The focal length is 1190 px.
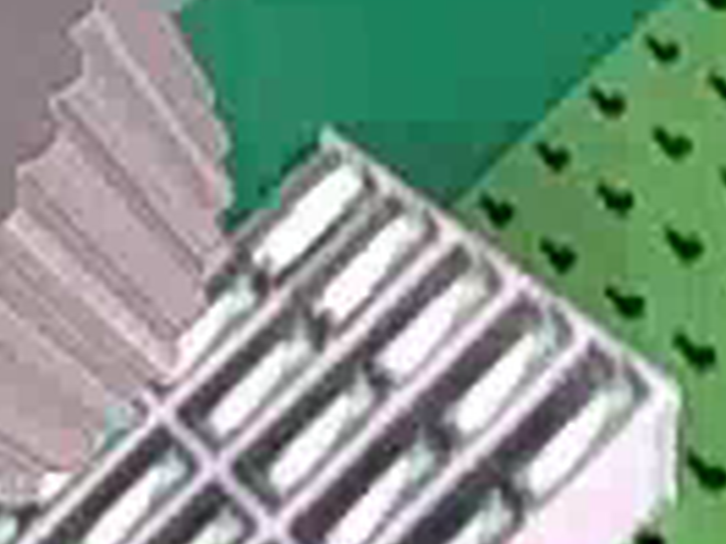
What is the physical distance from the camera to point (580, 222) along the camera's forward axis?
0.74 meters

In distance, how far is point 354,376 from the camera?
552mm

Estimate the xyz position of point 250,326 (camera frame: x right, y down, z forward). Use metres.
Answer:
(-0.056, 0.027, 0.578)

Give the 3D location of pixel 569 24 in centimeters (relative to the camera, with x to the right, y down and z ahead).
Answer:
(12.0, -14.7, 74.2)

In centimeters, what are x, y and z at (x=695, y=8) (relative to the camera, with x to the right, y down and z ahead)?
(20.7, -16.7, 79.7)

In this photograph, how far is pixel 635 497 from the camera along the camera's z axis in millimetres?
589

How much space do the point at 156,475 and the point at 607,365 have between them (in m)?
0.21

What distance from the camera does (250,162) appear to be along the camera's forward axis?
0.60m

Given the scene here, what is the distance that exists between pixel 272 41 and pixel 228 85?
2.9 centimetres

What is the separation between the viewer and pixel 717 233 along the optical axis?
721 millimetres

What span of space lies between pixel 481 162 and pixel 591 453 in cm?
28.7

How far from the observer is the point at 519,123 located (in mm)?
768

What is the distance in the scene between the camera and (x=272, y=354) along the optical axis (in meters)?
0.57

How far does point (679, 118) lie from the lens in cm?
76.2

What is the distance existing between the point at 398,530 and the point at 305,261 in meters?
0.14

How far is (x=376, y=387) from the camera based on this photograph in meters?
0.55
